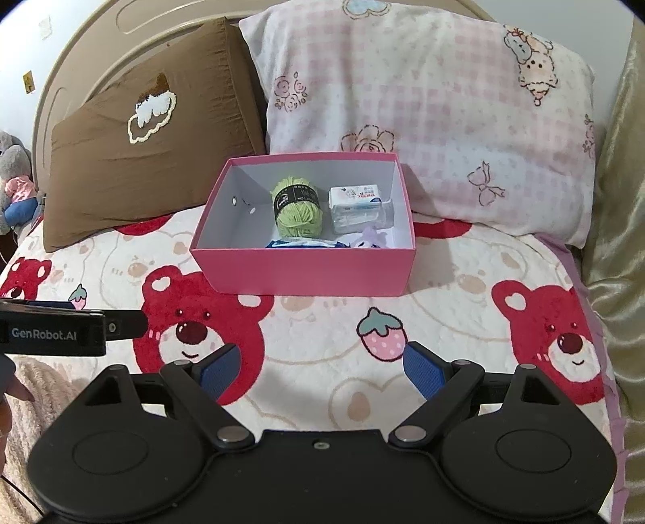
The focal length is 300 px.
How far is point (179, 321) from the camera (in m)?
0.42
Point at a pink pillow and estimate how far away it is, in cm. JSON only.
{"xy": [423, 100], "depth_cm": 40.1}
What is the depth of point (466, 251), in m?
0.46
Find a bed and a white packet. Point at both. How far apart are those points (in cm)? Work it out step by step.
Bed: at (323, 347), depth: about 38.9 cm
White packet: at (356, 207), depth: about 47.1 cm
Difference across the image: about 21.3 cm
Depth difference = 47.1 - 38.9 = 8.2 cm
Straight-line distance = sqrt(difference across the image^2 + depth difference^2) = sqrt(21.3^2 + 8.2^2) = 22.8 cm
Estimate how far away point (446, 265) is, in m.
0.45
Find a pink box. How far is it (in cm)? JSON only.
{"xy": [306, 272], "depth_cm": 38.8}
